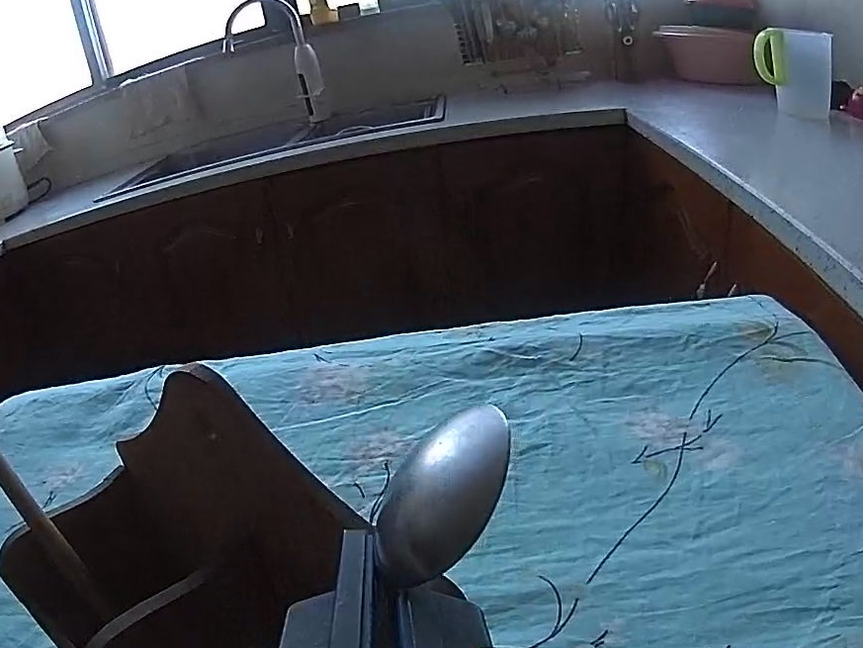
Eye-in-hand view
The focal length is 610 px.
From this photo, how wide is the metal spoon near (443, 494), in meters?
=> about 0.018 m
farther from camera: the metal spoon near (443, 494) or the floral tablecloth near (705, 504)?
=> the floral tablecloth
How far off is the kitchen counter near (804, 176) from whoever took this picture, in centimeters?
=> about 53.9 cm
